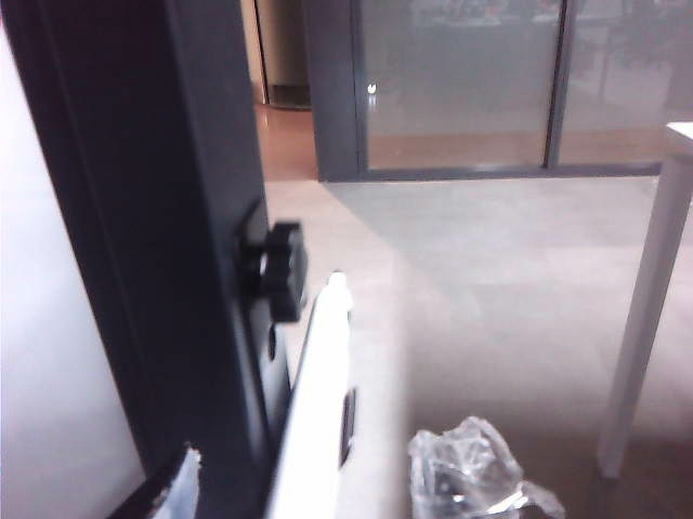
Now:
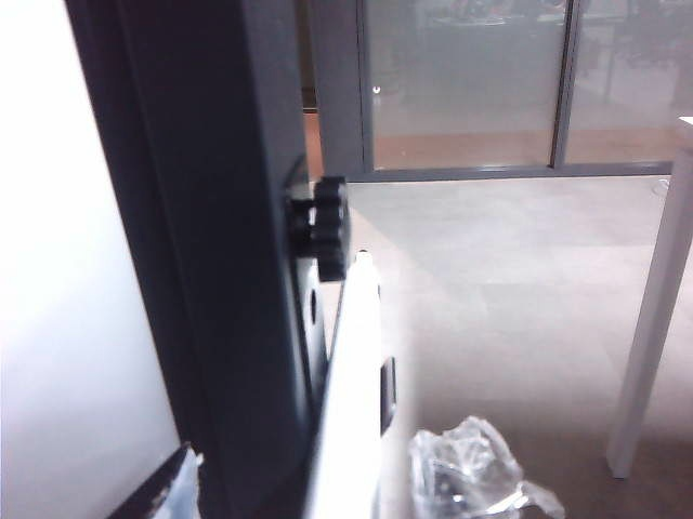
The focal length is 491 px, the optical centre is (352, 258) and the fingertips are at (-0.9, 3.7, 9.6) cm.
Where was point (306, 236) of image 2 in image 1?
[257, 282]
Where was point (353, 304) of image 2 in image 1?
[322, 330]
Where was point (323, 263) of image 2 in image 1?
[275, 307]
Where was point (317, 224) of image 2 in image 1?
[267, 272]
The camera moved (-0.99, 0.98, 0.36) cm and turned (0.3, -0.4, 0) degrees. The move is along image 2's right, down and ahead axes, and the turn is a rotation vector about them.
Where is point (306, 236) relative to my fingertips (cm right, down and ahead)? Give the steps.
Same point in image 1: (257, 282)
Lens distortion: small
Corrected for the turn = (257, 282) rotated by (-0.3, 0.4, 0) degrees = (261, 285)
Parallax in y = 285 - 236 = 49 px
Pixels from centre = 285 - 258 = 27 px
Depth = (focal length · move down - pixels from centre · move ahead) / parallax = (491 · 0.98 - 27 · 0.36) / 49 = (481.18 - 9.72) / 49 = 471.46 / 49 = 9.6 cm
Right of the camera = (x - centre x) · depth / focal length = (306 - 352) · 9.6 / 491 = -0.9 cm
Down from the camera = (y - centre y) · depth / focal length = (236 - 258) · 9.6 / 491 = -0.4 cm
Offset = (right, down, depth) - fingertips = (-0.9, -0.4, 9.6) - (-0.9, 3.7, 9.6) = (0.0, -4.1, 0.0) cm
Between the fingers? no
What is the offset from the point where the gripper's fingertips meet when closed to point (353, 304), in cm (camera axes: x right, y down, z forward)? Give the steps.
Same point in image 1: (322, 330)
Lens distortion: small
Corrected for the turn = (322, 330) rotated by (-0.3, 0.4, 0) degrees = (325, 333)
Parallax in y = 333 - 304 = 29 px
Pixels from centre = 333 - 258 = 75 px
Depth = (focal length · move down - pixels from centre · move ahead) / parallax = (491 · 0.98 - 75 · 0.36) / 29 = (481.18 - 27) / 29 = 454.18 / 29 = 15.7 cm
Right of the camera = (x - centre x) · depth / focal length = (353 - 352) · 15.7 / 491 = 0.0 cm
Down from the camera = (y - centre y) · depth / focal length = (304 - 258) · 15.7 / 491 = 1.5 cm
Offset = (right, down, depth) - fingertips = (0.0, 1.5, 15.7) - (-0.9, 3.7, 9.6) = (0.9, -2.2, 6.1) cm
Between the fingers? no
